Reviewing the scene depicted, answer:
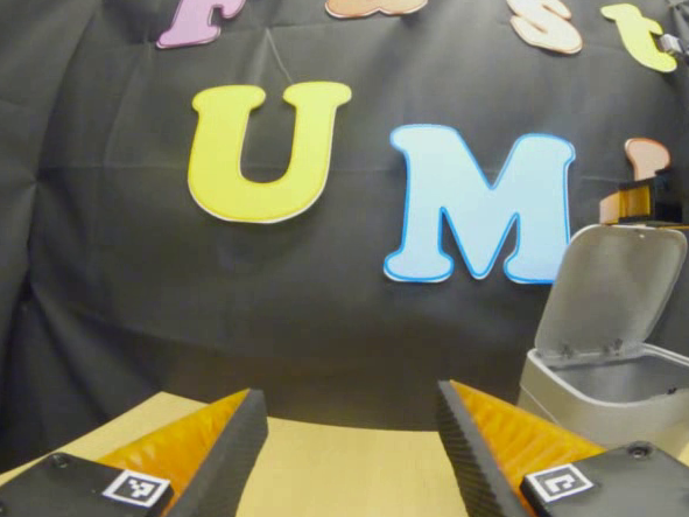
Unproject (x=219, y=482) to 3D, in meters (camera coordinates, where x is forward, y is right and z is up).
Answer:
(0.087, -0.036, -0.076)

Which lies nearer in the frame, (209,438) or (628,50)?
(209,438)

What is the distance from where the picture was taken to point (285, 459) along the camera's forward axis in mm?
584

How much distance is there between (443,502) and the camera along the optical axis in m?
0.46

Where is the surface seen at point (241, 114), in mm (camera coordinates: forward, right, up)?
(719, -220, 343)

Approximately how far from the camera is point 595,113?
2.127 ft

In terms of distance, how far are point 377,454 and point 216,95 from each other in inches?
35.81

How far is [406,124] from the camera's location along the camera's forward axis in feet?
2.29

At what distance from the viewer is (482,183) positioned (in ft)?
2.19

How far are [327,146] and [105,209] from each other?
0.55 metres

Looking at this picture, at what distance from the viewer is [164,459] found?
0.288 feet

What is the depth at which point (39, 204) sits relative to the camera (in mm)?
755

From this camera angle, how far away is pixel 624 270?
1.376ft

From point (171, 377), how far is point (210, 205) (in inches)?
17.80

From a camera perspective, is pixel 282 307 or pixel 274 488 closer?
pixel 274 488

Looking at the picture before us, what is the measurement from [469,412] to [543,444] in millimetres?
35

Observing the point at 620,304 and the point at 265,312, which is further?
the point at 265,312

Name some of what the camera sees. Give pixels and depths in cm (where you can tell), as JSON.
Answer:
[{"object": "open garbage bin", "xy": [618, 392]}, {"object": "desktop", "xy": [347, 509], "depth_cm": 44.4}]
